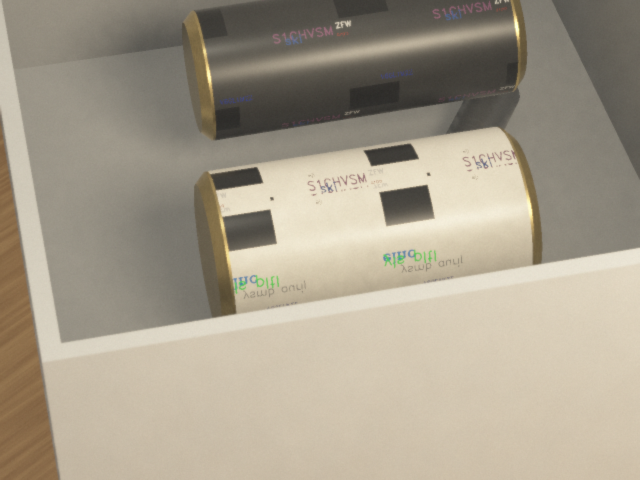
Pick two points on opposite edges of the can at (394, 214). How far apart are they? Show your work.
Real span ≈ 12.8 cm
Edge pixels: (199, 246), (535, 191)
Span in the image = sqrt((535 - 199)^2 + (246 - 191)^2) = 340 px
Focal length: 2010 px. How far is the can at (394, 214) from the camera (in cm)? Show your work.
Depth = focal length * real span / span in the image = 2010 * 12.8 / 340 = 75.7 cm
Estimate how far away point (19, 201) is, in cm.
51.2
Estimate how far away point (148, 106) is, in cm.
87.0
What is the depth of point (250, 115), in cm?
79.8
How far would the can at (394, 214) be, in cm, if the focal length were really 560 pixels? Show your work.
Depth = focal length * real span / span in the image = 560 * 12.8 / 340 = 21.1 cm
